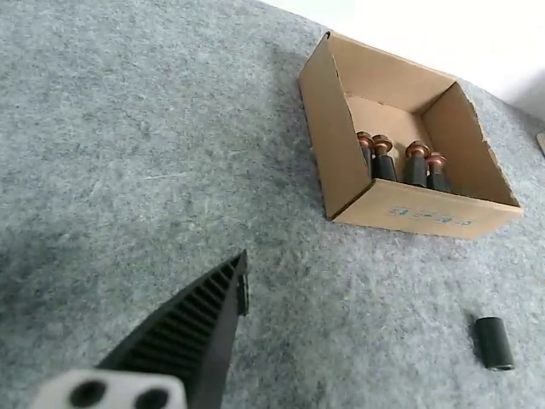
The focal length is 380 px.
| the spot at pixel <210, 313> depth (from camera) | 10 cm |
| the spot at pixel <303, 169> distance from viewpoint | 29 cm |
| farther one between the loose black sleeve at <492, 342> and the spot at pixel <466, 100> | the spot at pixel <466, 100> |
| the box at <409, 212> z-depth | 28 cm |
